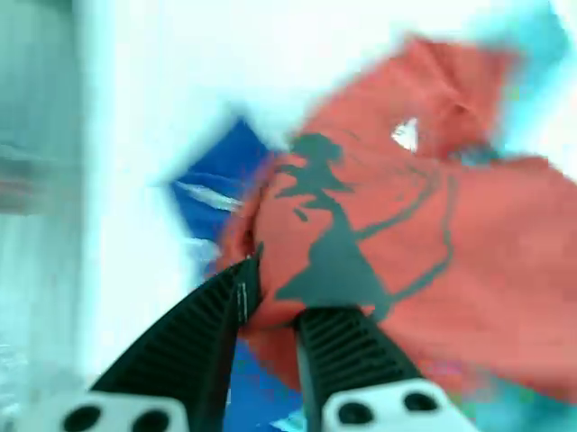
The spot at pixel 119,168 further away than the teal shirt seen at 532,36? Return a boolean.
true

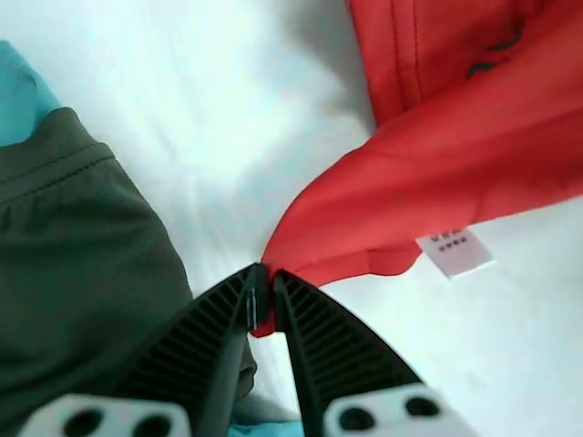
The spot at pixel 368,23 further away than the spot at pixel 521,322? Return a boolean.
false

